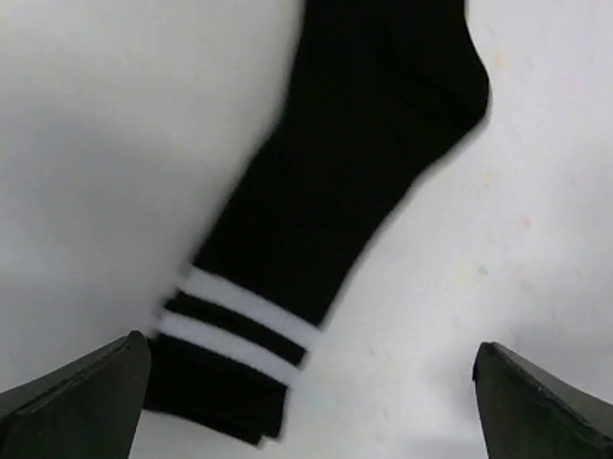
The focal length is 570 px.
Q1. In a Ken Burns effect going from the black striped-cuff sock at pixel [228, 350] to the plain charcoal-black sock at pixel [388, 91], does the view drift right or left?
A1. right

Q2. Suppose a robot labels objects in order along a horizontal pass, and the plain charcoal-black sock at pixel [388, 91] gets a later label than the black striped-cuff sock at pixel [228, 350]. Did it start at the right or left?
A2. left

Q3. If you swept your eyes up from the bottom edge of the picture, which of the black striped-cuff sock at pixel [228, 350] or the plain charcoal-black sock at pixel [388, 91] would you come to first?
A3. the black striped-cuff sock

